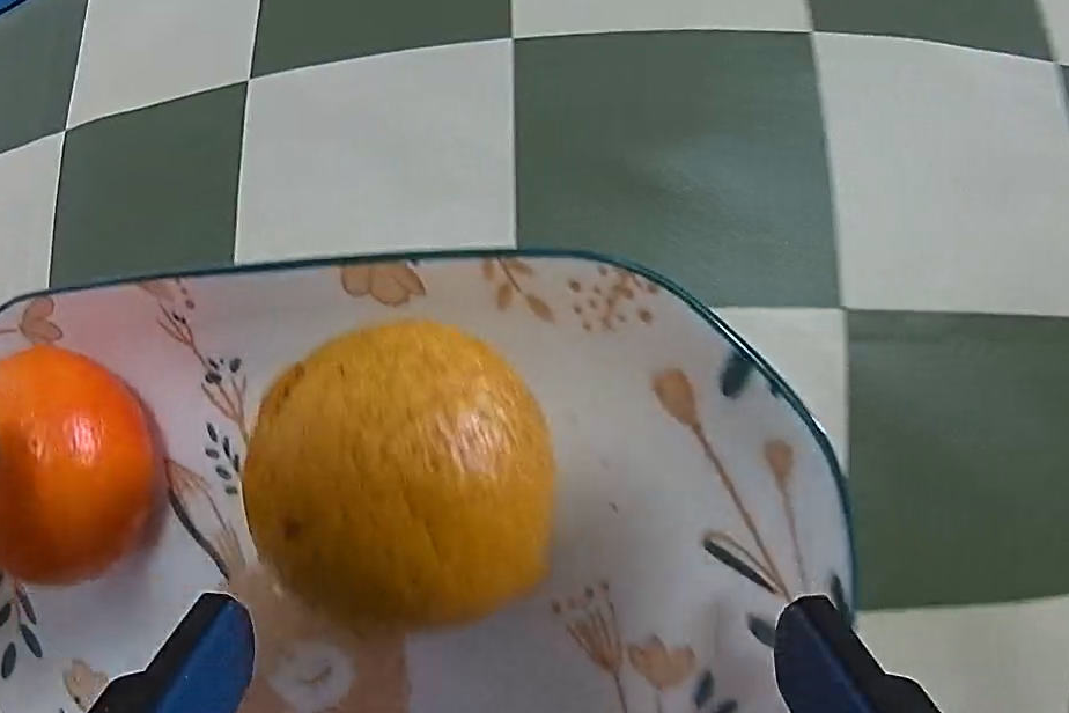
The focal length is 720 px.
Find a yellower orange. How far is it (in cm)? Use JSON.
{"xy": [400, 471], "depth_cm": 11.3}
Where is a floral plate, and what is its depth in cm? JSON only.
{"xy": [632, 431], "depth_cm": 15.7}
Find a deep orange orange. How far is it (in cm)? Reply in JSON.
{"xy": [65, 479], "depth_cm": 14.3}
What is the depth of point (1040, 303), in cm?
14.7
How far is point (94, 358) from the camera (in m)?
0.18
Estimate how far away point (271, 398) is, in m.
0.12
